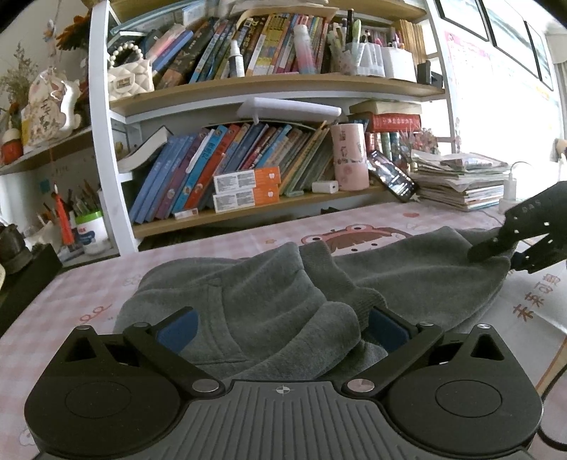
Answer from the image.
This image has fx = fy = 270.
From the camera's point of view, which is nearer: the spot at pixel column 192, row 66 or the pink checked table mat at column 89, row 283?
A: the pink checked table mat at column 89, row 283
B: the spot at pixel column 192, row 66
A

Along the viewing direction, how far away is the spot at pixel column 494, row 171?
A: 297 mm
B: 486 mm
B

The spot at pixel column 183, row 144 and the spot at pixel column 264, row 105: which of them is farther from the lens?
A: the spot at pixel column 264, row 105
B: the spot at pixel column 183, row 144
B

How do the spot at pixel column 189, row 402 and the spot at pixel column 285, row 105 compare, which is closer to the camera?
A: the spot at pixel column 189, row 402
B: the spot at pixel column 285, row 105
A

